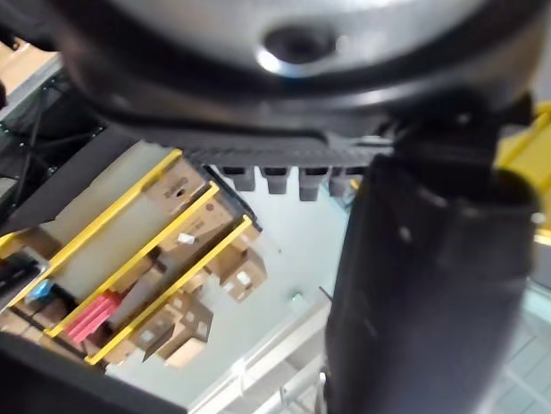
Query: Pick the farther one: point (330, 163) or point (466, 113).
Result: point (330, 163)
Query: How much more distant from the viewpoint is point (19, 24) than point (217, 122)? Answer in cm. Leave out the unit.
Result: 32.5
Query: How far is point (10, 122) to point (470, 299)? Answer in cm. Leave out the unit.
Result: 189.5
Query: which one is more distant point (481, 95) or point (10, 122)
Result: point (10, 122)
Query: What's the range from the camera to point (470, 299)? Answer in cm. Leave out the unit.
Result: 4.3
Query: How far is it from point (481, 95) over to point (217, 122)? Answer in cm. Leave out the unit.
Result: 4.5
